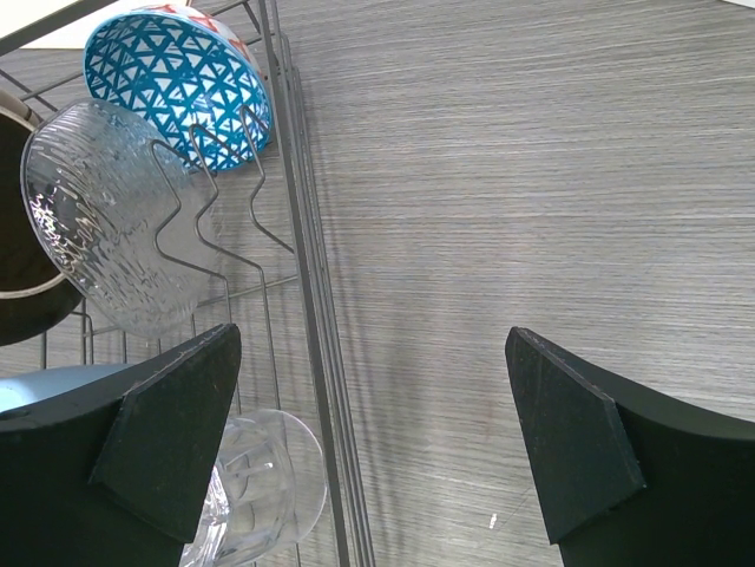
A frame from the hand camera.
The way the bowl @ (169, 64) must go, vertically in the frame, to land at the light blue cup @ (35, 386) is down.
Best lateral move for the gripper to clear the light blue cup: right.
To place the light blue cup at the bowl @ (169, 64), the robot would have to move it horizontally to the right in the image.
